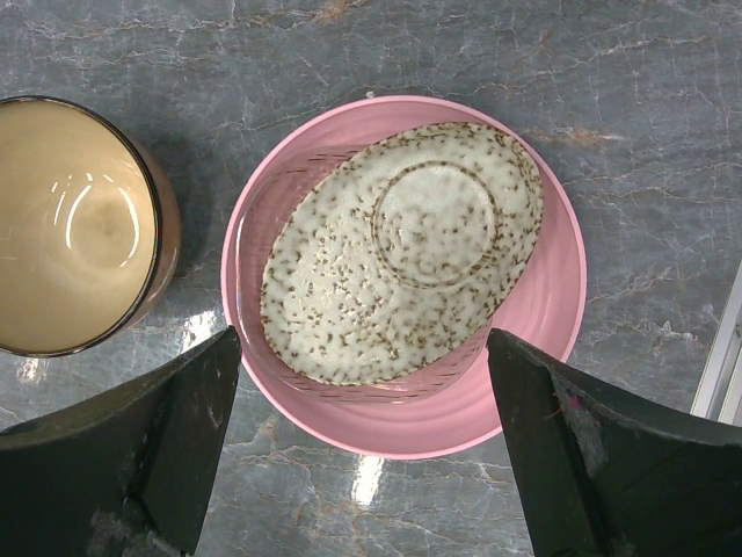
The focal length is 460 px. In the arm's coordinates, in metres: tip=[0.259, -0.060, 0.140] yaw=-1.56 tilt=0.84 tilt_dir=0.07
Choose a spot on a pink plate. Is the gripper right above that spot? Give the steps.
Pink plate: at (542, 310)
Going straight down, the gripper lands at: (378, 311)
Error right in the picture ≈ 0.094 m
Error up in the picture ≈ -0.001 m
Picture right, in the arm's axes = (cos(yaw), sin(yaw)) = (cos(-1.56), sin(-1.56)) = (0.011, -1.000)
Picture up, in the arm's axes = (-sin(yaw), cos(yaw)) = (1.000, 0.011)
Move = error right · picture right + error up · picture up = 0.094 · (0.011, -1.000) + (-0.001) · (1.000, 0.011) = (0.000, -0.094) m
Goal = tip + move = (0.259, -0.060) + (0.000, -0.094) = (0.259, -0.154) m
Distance to move = √(0.000² + (-0.094)²) = 0.094 m
Lined up (within 0.02 m)? 0.094 ≥ 0.02, so no
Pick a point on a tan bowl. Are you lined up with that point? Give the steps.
Tan bowl: at (91, 217)
Going straight down, the gripper lands at: (378, 311)
Error right in the picture ≈ -0.177 m
Error up in the picture ≈ 0.057 m
Picture right, in the arm's axes = (cos(yaw), sin(yaw)) = (cos(-1.56), sin(-1.56)) = (0.011, -1.000)
Picture up, in the arm's axes = (-sin(yaw), cos(yaw)) = (1.000, 0.011)
Move = error right · picture right + error up · picture up = -0.177 · (0.011, -1.000) + 0.057 · (1.000, 0.011) = (0.055, 0.178) m
Goal = tip + move = (0.259, -0.060) + (0.055, 0.178) = (0.314, 0.118) m
Distance to move = √(0.055² + 0.178²) = 0.186 m
Lined up (within 0.02 m)? 0.186 ≥ 0.02, so no
